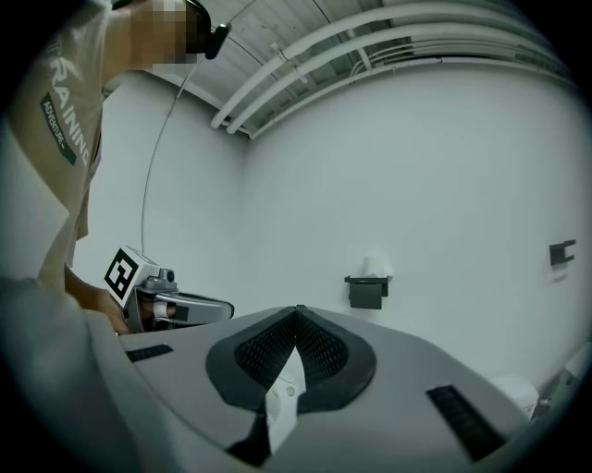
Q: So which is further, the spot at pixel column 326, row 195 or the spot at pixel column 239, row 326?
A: spot at pixel column 326, row 195
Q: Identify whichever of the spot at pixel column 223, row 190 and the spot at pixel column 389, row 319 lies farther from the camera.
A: spot at pixel column 223, row 190
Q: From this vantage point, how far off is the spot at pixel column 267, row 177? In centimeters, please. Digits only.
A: 111.1
